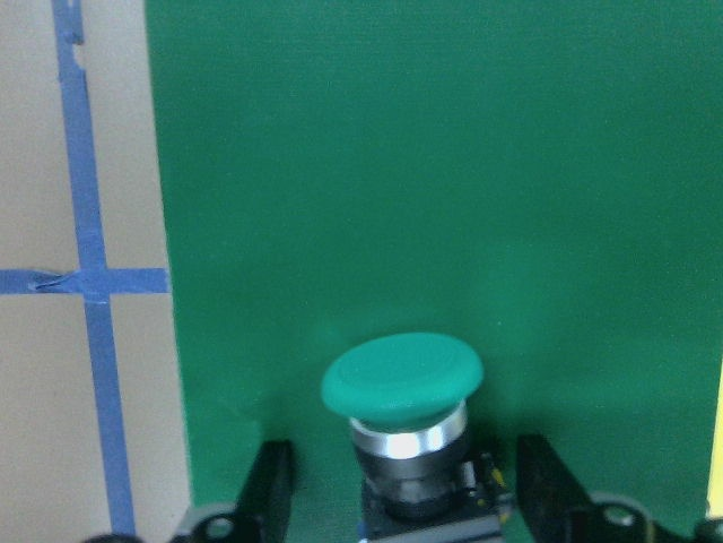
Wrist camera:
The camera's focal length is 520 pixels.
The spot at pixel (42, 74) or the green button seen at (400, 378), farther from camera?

the spot at pixel (42, 74)

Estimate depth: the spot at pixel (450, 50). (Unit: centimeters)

about 13.0 cm

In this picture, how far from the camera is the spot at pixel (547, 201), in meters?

about 0.137 m

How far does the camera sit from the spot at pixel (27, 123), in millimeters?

about 194 mm

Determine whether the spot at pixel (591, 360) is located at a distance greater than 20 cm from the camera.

no

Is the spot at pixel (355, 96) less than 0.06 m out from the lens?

no

